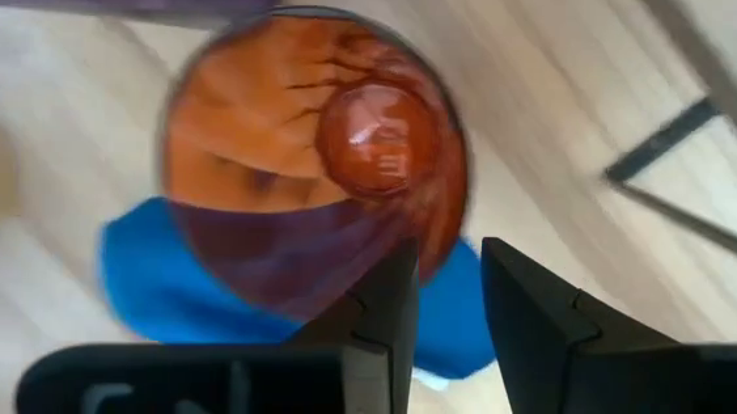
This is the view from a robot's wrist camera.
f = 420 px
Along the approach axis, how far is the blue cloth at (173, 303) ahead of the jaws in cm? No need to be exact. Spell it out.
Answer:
eight centimetres
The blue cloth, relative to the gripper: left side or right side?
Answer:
left
